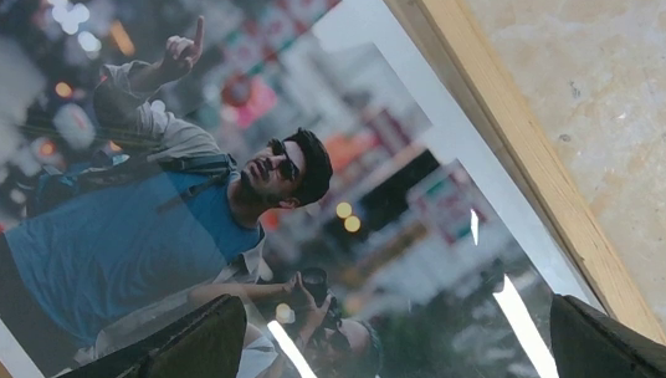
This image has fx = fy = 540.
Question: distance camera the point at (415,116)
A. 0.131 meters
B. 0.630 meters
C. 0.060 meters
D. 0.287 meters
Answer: D. 0.287 meters

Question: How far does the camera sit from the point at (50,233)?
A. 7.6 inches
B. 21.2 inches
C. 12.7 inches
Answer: C. 12.7 inches

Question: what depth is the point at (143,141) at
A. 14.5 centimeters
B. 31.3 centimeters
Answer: B. 31.3 centimeters

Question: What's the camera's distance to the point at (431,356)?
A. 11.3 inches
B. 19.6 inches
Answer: A. 11.3 inches

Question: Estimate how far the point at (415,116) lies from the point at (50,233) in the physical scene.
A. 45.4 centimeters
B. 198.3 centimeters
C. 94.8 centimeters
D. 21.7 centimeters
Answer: D. 21.7 centimeters

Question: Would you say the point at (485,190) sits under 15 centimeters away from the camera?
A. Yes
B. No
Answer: B. No

